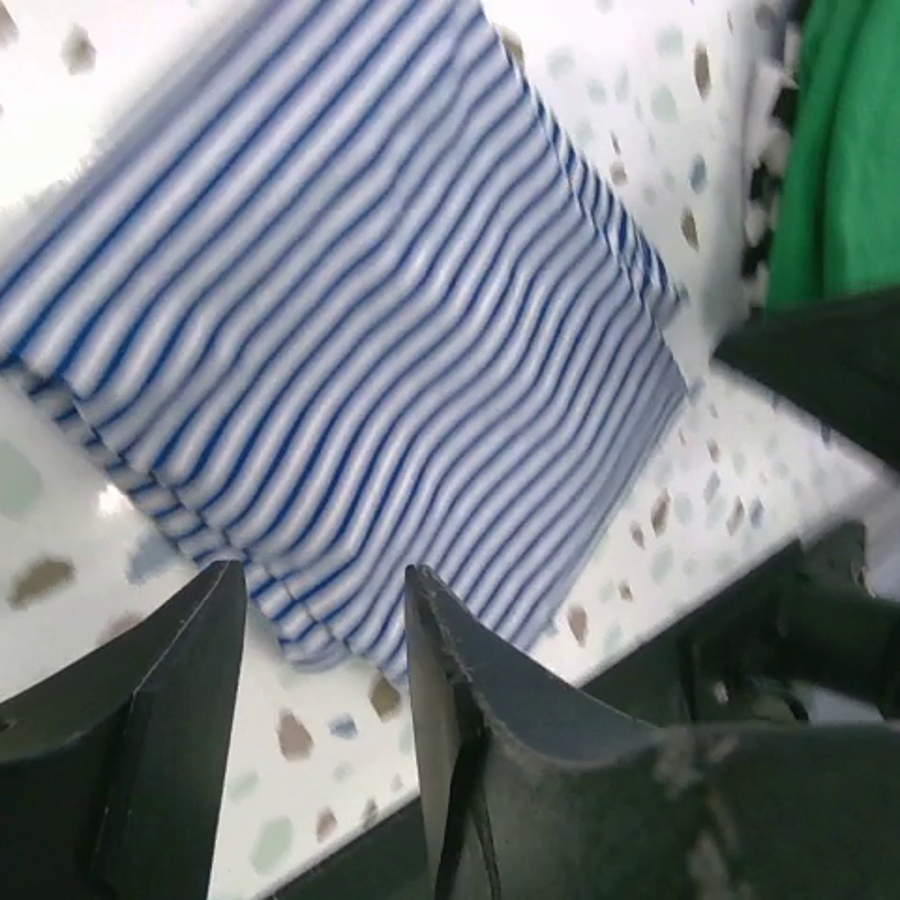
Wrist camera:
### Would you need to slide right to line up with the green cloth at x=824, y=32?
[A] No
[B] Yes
B

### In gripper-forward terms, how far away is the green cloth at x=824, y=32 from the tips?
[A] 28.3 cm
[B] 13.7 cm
A

